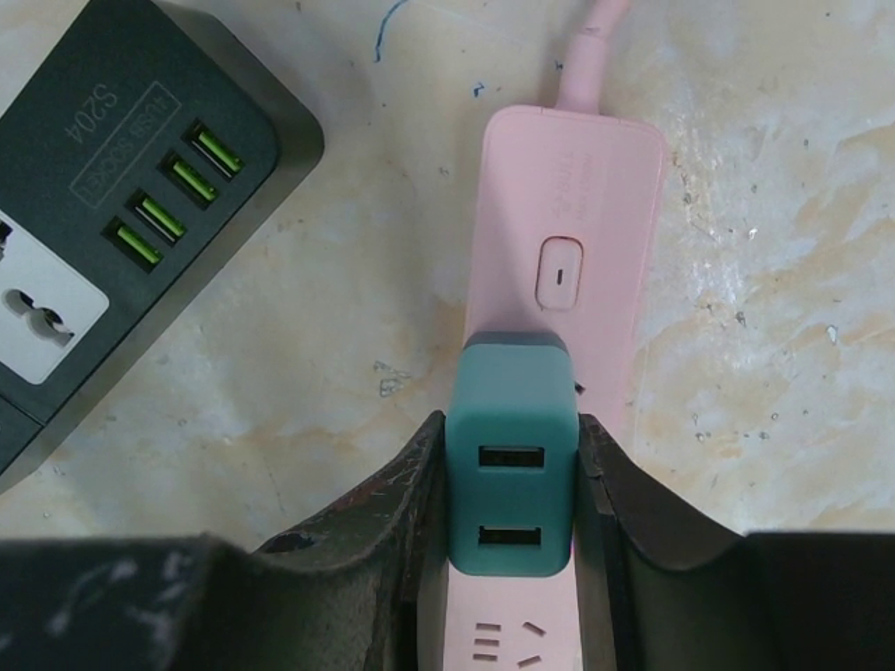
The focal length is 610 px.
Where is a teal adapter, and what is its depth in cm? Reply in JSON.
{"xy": [512, 425], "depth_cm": 11.4}
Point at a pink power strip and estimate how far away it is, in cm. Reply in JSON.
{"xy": [574, 164], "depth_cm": 14.0}
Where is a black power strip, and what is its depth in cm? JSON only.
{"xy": [154, 143], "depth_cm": 13.2}
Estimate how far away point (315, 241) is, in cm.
17.1
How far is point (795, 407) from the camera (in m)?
0.20
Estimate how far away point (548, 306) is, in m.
0.15
